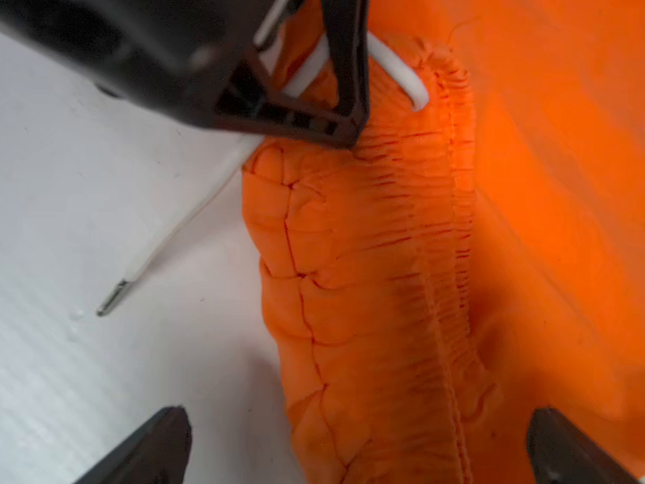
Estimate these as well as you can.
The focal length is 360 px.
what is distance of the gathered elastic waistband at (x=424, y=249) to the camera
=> 4.9in.
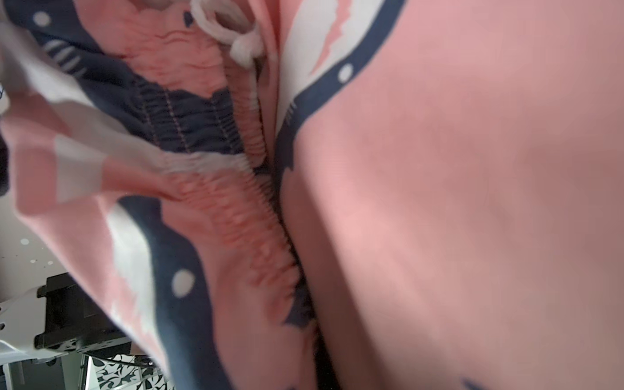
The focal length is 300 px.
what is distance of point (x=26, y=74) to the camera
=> 2.3in.
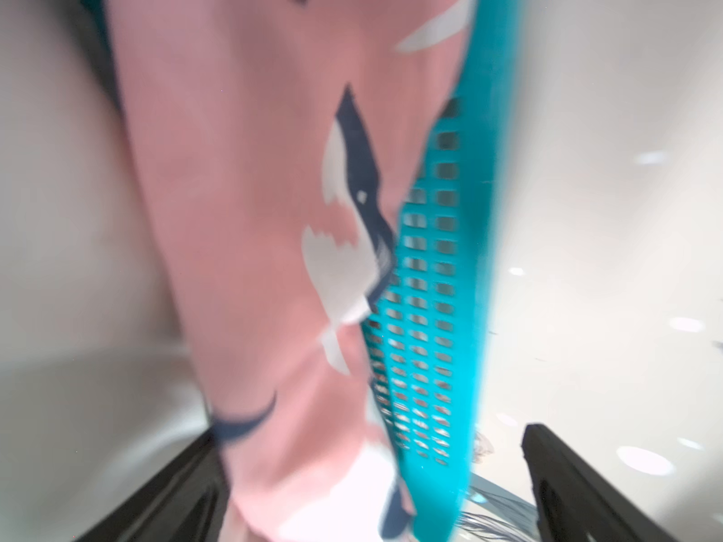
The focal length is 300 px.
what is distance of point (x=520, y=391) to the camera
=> 8.0in.
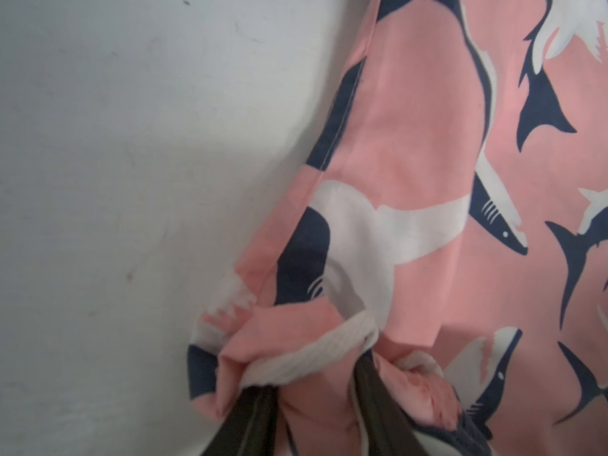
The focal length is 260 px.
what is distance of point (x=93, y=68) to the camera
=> 3.0in.
